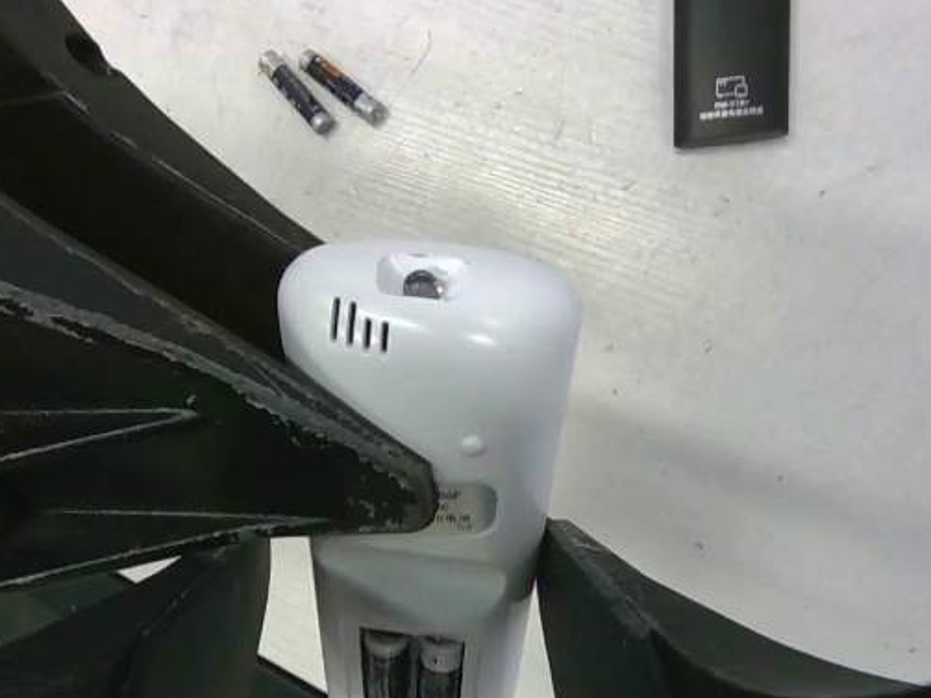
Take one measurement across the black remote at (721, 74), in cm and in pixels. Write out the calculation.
Physical span: about 3.9 cm
Endpoints: (674, 74), (789, 74)
Apparent span = 789 - 674 = 115 px
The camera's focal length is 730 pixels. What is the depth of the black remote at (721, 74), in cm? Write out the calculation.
Distance = focal length * physical span / apparent span = 730 * 3.9 / 115 = 24.8 cm
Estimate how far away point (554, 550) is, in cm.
12.8
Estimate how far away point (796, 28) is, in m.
0.26
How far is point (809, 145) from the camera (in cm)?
26.7
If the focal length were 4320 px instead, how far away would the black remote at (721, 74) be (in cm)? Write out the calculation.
Distance = focal length * physical span / apparent span = 4320 * 3.9 / 115 = 146.5 cm
